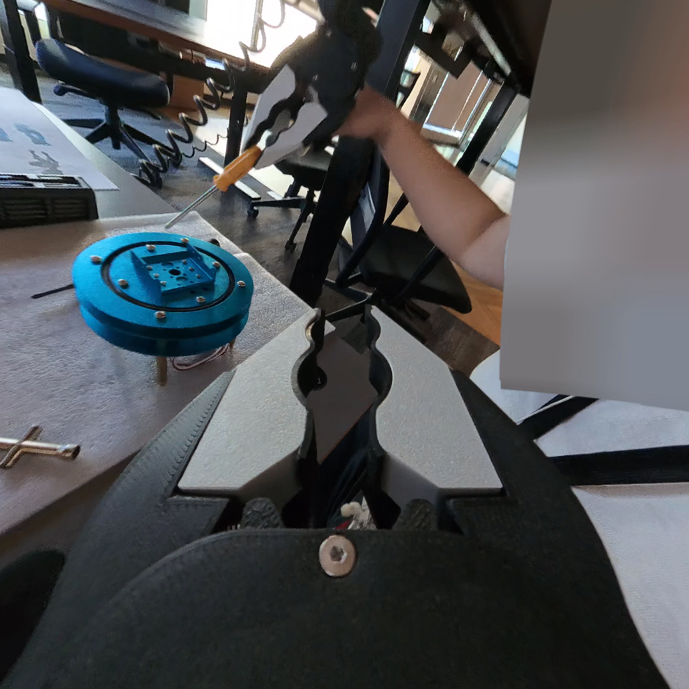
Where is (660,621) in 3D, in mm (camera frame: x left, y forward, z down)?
(-151, 150, 132)

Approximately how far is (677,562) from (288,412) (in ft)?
0.705

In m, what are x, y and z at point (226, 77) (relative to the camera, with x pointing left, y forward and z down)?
(0.560, 1.471, -1.274)

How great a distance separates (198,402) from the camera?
0.279 feet

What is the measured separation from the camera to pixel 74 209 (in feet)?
1.132

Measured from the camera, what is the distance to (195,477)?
6.7 centimetres

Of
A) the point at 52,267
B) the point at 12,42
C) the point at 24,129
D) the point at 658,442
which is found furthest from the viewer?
the point at 12,42

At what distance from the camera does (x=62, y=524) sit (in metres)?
0.181

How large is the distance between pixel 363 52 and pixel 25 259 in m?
0.388

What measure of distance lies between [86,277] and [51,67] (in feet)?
6.528

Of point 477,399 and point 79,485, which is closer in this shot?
point 477,399

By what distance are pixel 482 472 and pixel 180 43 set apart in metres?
1.744

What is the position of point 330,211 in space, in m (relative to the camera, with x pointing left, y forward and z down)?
(0.031, 0.742, -0.319)

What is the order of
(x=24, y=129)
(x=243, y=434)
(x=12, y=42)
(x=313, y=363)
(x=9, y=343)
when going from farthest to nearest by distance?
1. (x=12, y=42)
2. (x=24, y=129)
3. (x=9, y=343)
4. (x=313, y=363)
5. (x=243, y=434)

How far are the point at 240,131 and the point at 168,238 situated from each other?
7.209ft

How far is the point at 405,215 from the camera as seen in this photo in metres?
3.193

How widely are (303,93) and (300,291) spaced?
0.569 meters

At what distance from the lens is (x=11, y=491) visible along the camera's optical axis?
7.12 inches

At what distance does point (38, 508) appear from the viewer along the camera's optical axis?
0.591 feet

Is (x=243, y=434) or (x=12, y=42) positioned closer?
(x=243, y=434)

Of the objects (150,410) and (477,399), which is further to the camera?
(150,410)

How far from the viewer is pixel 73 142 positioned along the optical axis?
0.481 m

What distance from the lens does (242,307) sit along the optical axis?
9.66 inches
